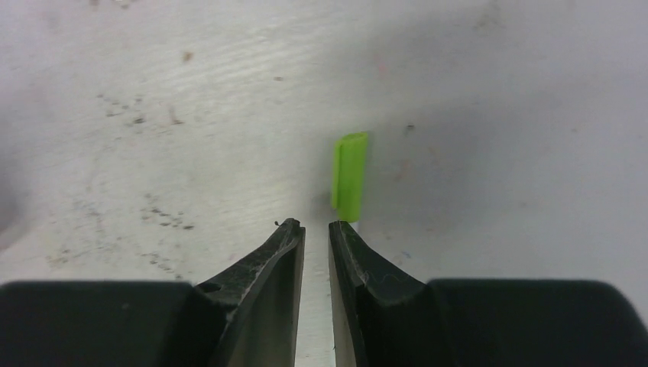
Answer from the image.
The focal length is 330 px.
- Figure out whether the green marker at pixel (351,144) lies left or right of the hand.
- Right.
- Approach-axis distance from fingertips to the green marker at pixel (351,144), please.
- About 2.9 cm.
